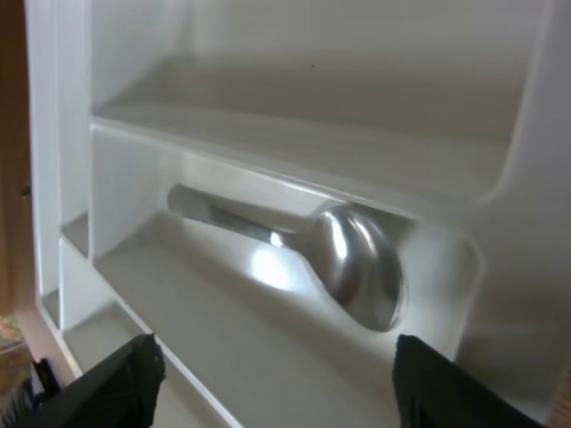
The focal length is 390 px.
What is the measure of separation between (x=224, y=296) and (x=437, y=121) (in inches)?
5.88

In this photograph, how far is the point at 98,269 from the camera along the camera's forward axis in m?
0.259

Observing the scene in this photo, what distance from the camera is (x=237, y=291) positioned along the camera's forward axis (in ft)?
0.714

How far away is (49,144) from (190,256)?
0.222 metres

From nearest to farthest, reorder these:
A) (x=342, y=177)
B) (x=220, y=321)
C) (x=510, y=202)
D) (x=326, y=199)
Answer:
(x=510, y=202)
(x=342, y=177)
(x=326, y=199)
(x=220, y=321)

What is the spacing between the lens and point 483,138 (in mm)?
119

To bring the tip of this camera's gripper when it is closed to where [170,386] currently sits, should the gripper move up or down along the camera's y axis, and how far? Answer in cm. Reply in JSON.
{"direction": "down", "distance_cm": 9.3}

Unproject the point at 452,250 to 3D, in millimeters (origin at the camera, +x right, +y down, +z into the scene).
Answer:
(55, 12, 129)

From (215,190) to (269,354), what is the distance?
99 mm

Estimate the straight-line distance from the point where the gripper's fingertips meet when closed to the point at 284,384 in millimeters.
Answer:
83

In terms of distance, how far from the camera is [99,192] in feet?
0.857

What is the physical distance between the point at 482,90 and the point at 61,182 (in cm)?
32.1

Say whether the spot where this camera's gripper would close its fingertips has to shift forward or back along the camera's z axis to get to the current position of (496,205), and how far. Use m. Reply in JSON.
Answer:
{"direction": "back", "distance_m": 0.018}

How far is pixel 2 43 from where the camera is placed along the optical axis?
659 mm

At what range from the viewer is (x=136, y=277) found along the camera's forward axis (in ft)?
0.810

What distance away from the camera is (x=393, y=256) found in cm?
14.3

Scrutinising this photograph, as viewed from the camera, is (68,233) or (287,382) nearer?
(287,382)

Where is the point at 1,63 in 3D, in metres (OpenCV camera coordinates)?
(-0.514, -0.273, 0.675)

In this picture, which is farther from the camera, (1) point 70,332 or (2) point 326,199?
(1) point 70,332

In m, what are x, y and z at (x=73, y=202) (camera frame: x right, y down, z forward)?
(-0.183, -0.010, 0.325)

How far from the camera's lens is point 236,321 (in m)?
0.204

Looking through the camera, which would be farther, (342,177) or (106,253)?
(106,253)

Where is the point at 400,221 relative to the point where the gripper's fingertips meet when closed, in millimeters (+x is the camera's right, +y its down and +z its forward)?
(45, -32, 46)

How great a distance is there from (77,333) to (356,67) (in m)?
0.336

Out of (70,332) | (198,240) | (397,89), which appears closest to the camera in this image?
(397,89)

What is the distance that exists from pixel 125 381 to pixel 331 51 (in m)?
0.139

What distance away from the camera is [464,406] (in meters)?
0.063
